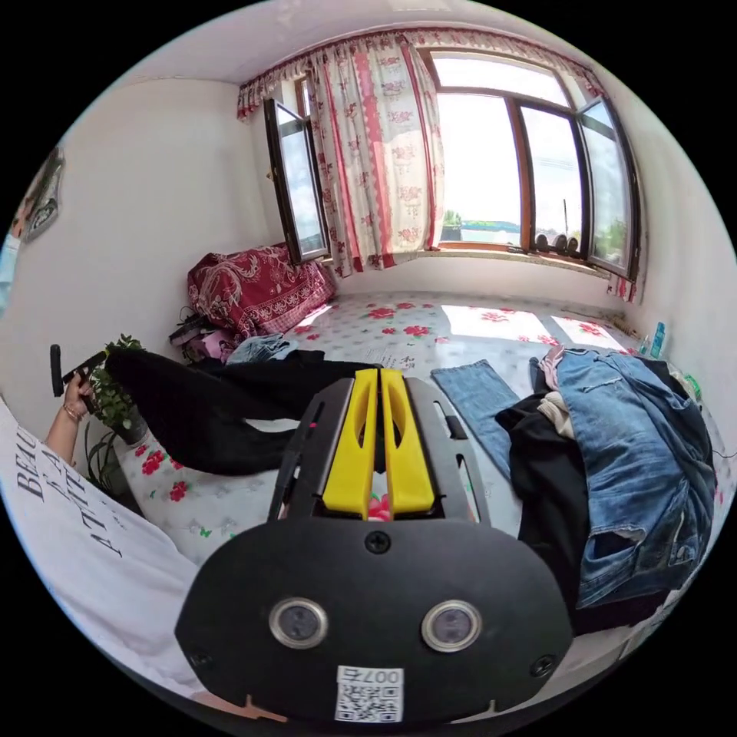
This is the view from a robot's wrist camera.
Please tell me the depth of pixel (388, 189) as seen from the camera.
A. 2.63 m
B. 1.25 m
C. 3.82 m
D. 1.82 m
B
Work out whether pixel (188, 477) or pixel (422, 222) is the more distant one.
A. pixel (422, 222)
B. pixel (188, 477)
A
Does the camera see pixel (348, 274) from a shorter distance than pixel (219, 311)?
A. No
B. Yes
A
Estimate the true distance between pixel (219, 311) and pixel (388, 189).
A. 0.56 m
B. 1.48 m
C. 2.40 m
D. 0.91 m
B
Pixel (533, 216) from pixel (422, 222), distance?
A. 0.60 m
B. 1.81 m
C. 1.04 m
C
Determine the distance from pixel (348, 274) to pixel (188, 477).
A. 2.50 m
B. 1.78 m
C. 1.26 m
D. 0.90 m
B
